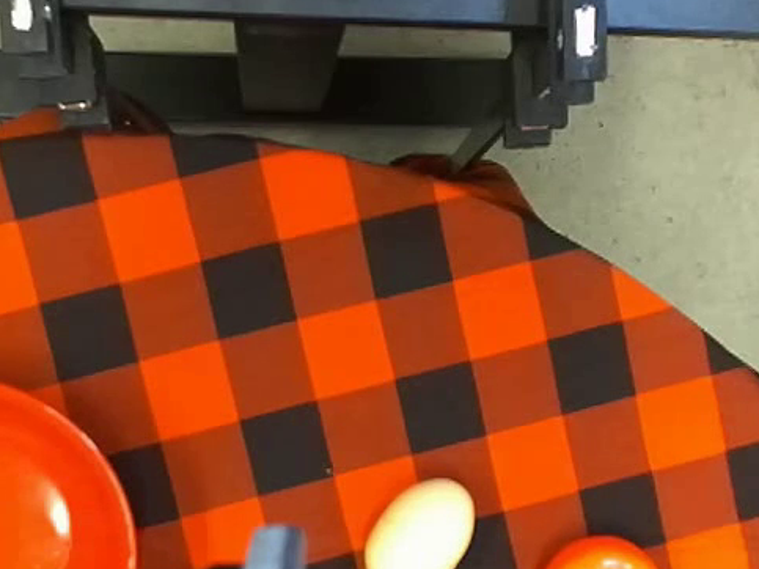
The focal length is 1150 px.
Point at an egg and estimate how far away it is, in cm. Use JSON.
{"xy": [420, 535], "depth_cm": 56.6}
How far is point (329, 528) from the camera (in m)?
0.602
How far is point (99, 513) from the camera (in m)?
0.562
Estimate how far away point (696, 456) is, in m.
0.612
